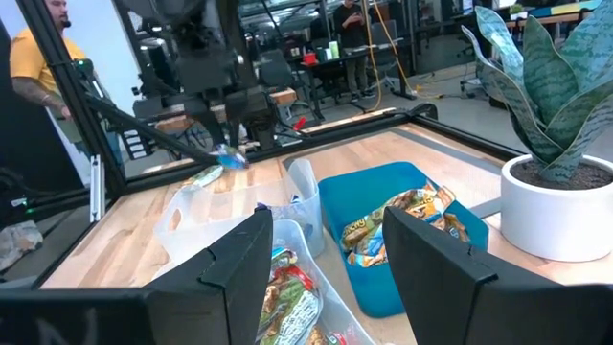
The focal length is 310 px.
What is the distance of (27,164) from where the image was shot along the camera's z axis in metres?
2.614

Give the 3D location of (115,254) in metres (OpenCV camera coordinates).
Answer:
(-0.296, 0.128, 0.482)

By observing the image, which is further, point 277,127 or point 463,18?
point 463,18

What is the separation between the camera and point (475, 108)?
320.8 cm

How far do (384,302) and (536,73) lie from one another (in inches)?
9.48

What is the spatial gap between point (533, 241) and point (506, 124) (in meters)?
2.837

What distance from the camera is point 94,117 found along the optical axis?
665 millimetres

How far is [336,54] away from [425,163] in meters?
3.362

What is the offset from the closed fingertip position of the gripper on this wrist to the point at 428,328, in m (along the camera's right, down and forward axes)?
(0.020, 0.020, -0.032)

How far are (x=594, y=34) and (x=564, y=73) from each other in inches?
1.79

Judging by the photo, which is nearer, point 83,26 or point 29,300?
point 29,300

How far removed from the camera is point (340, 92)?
400.0cm

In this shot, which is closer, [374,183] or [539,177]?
[539,177]

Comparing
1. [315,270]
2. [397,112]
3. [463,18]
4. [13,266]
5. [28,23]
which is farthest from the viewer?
[463,18]

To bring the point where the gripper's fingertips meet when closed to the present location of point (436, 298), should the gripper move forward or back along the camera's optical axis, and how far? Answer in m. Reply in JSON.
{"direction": "back", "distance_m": 0.036}

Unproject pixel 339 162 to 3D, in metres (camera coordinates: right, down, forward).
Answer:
(0.071, -0.021, 0.646)

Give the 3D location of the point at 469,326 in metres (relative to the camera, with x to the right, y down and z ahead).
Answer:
(0.033, 0.031, 0.062)

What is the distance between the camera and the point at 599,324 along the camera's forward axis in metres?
0.039

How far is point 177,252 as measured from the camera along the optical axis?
1.216 feet

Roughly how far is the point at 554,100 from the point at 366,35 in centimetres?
377.8

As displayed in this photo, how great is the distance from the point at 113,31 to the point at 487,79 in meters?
3.375

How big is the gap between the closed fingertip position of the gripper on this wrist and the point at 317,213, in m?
0.252

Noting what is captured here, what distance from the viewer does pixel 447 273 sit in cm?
6.9

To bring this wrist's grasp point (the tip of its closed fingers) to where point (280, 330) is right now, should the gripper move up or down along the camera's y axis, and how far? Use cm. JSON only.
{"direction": "down", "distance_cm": 11.2}

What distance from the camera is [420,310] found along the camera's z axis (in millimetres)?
81

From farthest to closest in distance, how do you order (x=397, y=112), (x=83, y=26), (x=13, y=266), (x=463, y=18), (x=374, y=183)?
(x=463, y=18)
(x=83, y=26)
(x=13, y=266)
(x=397, y=112)
(x=374, y=183)

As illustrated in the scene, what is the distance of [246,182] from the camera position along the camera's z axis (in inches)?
25.66
